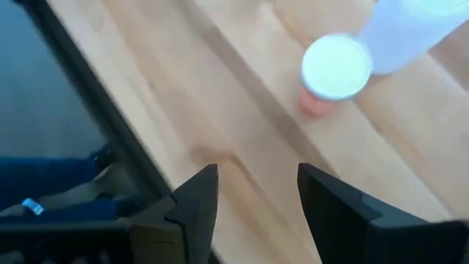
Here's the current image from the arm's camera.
shift to point the gripper at the white-capped pink bottle near <335, 70> (m; use signs: + is right and down) ... [0.026, -0.046]
